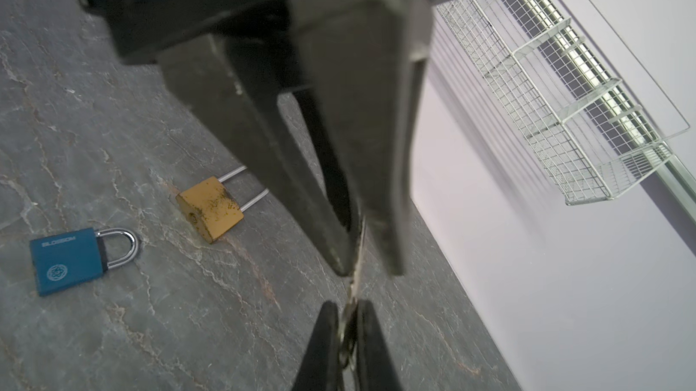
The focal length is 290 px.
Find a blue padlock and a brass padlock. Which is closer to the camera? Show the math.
Blue padlock: pixel (67, 262), depth ≈ 20.8 cm
Brass padlock: pixel (211, 208), depth ≈ 30.1 cm
Comparison: 20.8 < 30.1
Answer: blue padlock
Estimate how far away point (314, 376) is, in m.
0.064
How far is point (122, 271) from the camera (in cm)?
23.8
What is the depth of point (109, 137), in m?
0.283
